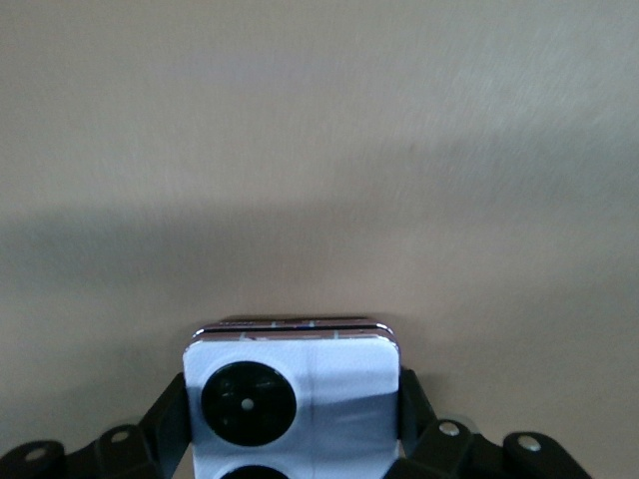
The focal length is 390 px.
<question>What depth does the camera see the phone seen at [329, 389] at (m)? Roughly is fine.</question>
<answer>0.13 m.</answer>
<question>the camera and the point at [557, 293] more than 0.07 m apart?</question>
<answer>Yes.</answer>
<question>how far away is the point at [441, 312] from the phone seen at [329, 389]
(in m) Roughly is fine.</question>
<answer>0.05 m.</answer>
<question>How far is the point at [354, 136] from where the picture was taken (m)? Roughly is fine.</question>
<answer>0.13 m.</answer>
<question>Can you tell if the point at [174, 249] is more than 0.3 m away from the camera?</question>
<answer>No.</answer>
